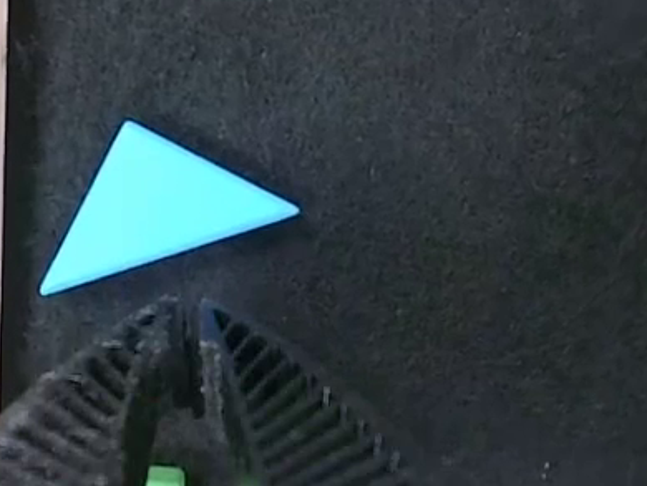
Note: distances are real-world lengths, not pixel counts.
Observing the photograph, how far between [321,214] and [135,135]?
37mm

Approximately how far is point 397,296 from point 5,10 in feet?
0.287

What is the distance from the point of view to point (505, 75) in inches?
5.48

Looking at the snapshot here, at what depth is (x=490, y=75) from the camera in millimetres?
139

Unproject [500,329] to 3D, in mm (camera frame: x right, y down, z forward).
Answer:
(33, 16, 143)

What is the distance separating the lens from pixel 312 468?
0.312 feet

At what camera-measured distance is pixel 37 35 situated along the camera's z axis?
5.21 inches

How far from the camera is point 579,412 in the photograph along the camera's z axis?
0.476 feet

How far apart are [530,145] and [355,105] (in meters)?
0.033

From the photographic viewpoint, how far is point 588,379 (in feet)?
0.474

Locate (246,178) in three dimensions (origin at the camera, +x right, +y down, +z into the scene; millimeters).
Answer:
(-14, -12, 137)

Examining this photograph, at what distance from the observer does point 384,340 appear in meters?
0.141

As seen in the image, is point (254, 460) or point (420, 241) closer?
point (254, 460)

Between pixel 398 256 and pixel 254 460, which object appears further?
pixel 398 256

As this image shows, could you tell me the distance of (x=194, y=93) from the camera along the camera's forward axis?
13.5 cm

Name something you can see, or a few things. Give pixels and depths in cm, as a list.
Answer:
- light blue triangle [158,223]: 12.8 cm

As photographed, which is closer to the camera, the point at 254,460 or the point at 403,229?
the point at 254,460

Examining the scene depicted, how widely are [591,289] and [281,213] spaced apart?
60 mm
